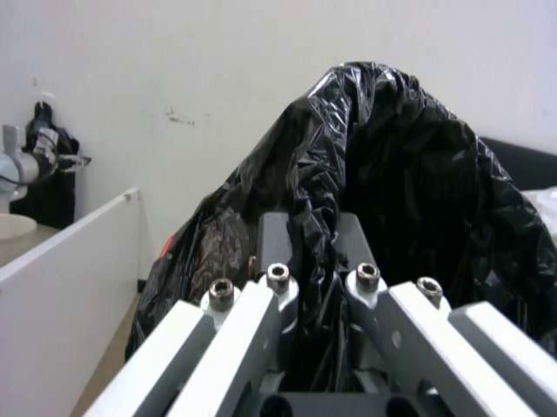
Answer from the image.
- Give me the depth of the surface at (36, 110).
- about 118.4 centimetres
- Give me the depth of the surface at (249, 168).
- about 16.2 centimetres
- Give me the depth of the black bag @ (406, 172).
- about 20.6 centimetres
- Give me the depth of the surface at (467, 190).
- about 20.6 centimetres
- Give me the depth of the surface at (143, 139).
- about 130.6 centimetres
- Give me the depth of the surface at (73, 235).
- about 73.4 centimetres
